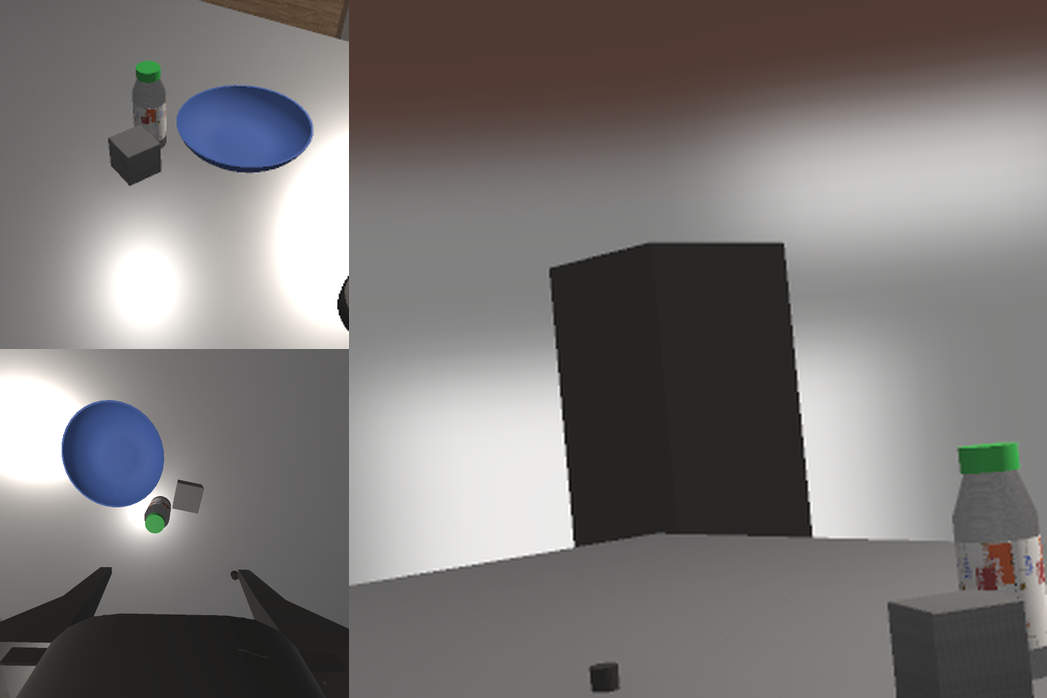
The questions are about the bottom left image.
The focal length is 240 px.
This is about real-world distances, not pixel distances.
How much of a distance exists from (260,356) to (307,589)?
0.468m

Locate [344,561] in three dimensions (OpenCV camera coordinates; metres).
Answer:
(0.359, 0.081, 0.503)

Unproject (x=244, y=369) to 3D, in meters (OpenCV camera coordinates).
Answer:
(0.117, -0.259, 0.401)

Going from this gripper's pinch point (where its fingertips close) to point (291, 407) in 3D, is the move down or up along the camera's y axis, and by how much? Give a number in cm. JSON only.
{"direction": "up", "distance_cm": 22.9}

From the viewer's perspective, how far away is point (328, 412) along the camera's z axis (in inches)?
16.44

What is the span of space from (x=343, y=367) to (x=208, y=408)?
0.755 ft

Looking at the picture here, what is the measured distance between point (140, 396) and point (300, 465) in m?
0.317

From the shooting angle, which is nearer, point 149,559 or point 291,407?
point 291,407

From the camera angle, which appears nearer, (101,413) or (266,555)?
(101,413)

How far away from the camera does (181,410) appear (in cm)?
42.1

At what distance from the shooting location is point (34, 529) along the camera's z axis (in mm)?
494

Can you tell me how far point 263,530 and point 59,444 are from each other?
1.407 feet

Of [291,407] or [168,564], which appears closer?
[291,407]

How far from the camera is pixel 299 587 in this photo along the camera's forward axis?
1.717 ft

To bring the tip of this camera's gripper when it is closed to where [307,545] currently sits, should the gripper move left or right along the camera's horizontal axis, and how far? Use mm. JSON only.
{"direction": "right", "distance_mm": 276}

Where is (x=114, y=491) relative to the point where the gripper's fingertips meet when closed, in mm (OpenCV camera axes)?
(-115, -87, 324)

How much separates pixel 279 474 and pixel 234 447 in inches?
3.91

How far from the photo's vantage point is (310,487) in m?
0.457

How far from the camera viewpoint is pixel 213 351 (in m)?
0.394

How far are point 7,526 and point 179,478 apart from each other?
0.369 metres

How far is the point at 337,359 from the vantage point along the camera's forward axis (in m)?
0.393

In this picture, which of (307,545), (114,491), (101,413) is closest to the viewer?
(101,413)

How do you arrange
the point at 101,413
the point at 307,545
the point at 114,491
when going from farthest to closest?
the point at 307,545 → the point at 114,491 → the point at 101,413

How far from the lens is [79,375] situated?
1.337ft

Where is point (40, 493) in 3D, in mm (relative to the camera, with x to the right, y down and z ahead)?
(-266, -59, 471)

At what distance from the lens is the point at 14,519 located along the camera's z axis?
489mm

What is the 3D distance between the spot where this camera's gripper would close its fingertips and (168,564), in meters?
0.389
